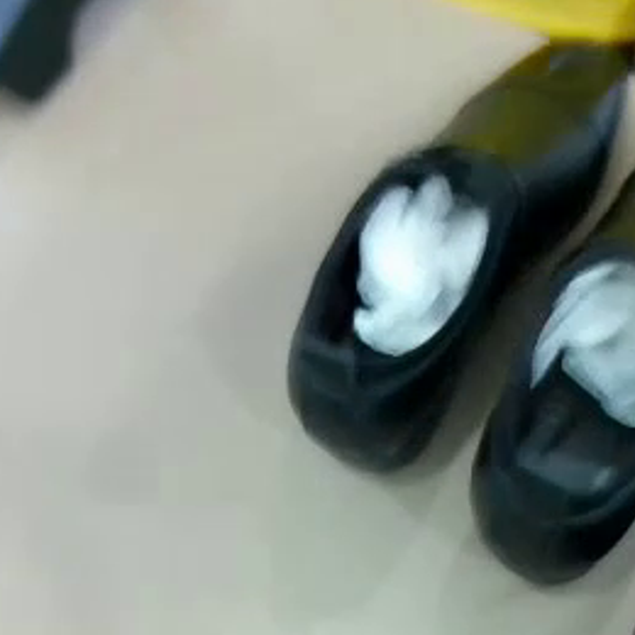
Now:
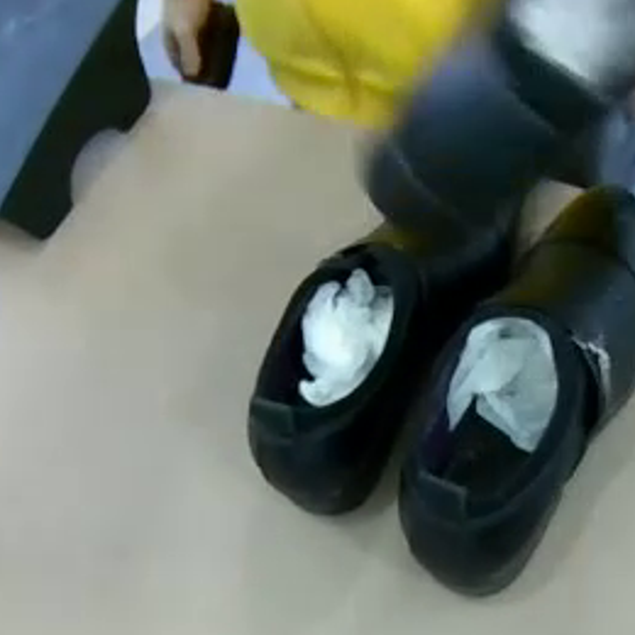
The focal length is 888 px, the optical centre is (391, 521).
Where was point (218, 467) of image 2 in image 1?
[239, 398]
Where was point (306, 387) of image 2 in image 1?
[362, 320]
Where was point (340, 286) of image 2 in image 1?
[412, 194]
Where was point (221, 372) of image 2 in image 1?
[245, 281]
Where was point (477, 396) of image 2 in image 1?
[566, 349]
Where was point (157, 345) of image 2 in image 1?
[168, 242]
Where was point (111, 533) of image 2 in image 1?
[107, 470]
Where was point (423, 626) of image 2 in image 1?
[481, 612]
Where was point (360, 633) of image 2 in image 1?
[405, 615]
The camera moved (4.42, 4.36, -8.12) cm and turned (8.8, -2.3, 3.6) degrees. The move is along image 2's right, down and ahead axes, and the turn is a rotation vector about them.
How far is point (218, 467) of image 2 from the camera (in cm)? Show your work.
In image 1: (239, 398)
Lens distortion: small
With the camera's turn undone = (239, 398) rotated by (-8.8, 2.3, -3.6) degrees = (274, 544)
Disparity in y = 544 - 467 = 77 px
Pixels from centre = 544 - 521 = 23 px
Depth = (focal length × move down - pixels from centre × move ahead) / disparity = (888 × 4.36 - 23 × (-8.12)) / 77 = (3871.68 - (-186.76)) / 77 = 4058.44 / 77 = 52.7 cm
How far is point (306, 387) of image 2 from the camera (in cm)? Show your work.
In image 1: (362, 320)
Lens distortion: small
With the camera's turn undone = (362, 320) rotated by (-8.8, 2.3, -3.6) degrees = (390, 461)
Disparity in x = 390 - 306 = 84 px
Pixels from centre = 390 - 391 = -1 px
Depth = (focal length × move right - pixels from centre × move ahead) / disparity = (888 × 4.42 - (-1) × (-8.12)) / 84 = (3924.96 - 8.12) / 84 = 3916.84 / 84 = 46.6 cm
